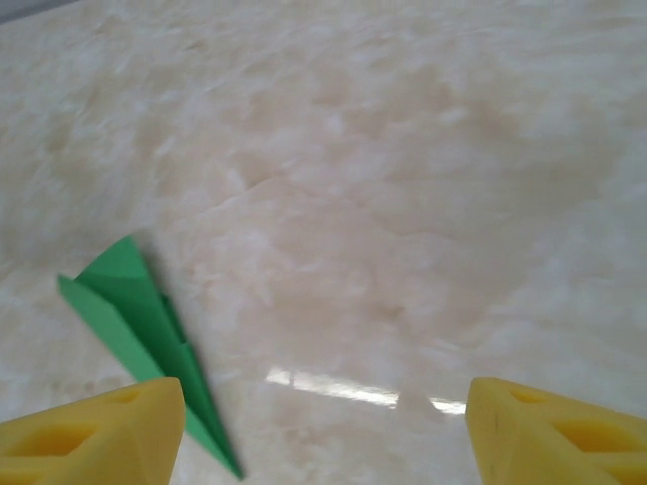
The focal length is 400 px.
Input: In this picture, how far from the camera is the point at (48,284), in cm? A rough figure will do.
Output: ~34 cm.
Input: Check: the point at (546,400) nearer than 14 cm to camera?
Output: Yes.
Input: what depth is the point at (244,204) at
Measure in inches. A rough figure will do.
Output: ~11 in.
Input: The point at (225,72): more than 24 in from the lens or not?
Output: No.
